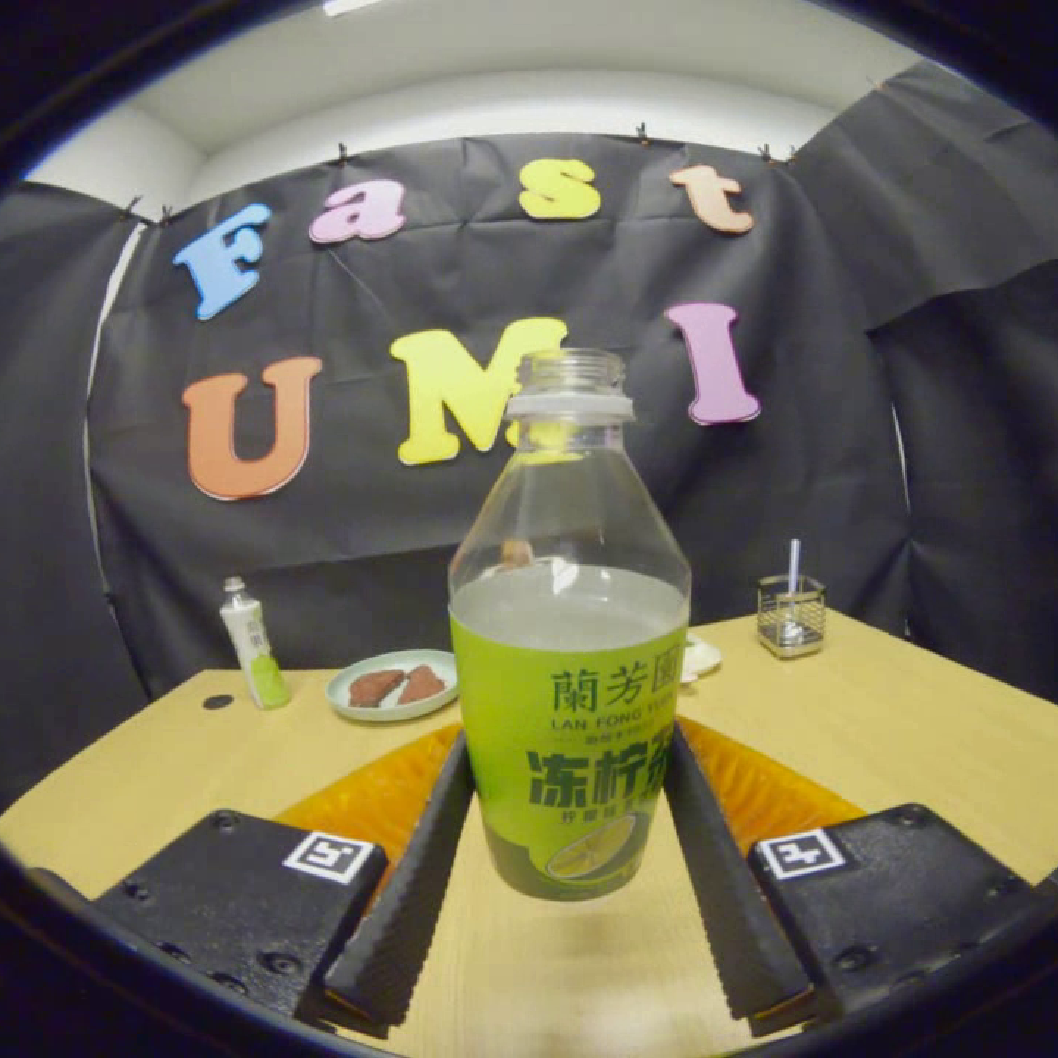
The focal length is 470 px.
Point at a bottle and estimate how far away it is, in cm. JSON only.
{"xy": [569, 570], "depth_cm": 9.7}
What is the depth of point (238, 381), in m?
0.676
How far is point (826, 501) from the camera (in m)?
0.877
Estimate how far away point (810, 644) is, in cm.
53.4
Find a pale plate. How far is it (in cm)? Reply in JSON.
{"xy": [406, 659], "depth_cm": 64.6}
